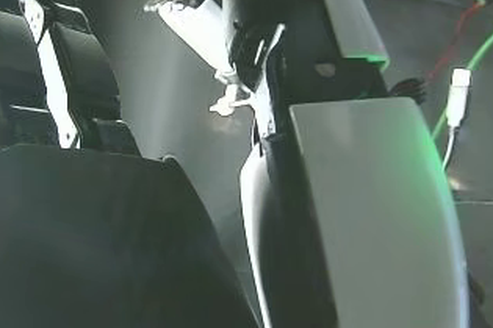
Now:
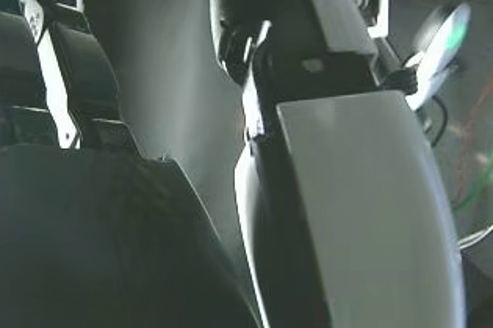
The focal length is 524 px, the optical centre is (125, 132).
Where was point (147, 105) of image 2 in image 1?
[127, 92]
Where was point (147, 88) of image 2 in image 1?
[128, 75]
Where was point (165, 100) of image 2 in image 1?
[145, 88]
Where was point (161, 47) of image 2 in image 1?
[144, 34]
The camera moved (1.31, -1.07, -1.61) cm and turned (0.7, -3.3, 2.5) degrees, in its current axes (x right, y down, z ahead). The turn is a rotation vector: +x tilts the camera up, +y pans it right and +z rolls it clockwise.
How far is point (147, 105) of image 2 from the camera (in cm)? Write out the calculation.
In image 1: (127, 92)
Lens distortion: small
With the camera's turn undone = (127, 92) rotated by (-0.7, 3.3, -2.5) degrees = (156, 98)
Disparity in x = 156 - 147 = 9 px, too small to triangulate
Depth ~ 85.9 cm
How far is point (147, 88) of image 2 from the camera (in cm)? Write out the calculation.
In image 1: (128, 75)
Lens distortion: small
With the camera's turn undone = (128, 75) rotated by (-0.7, 3.3, -2.5) degrees = (156, 81)
Disparity in x = 156 - 147 = 9 px, too small to triangulate
Depth ~ 85.5 cm
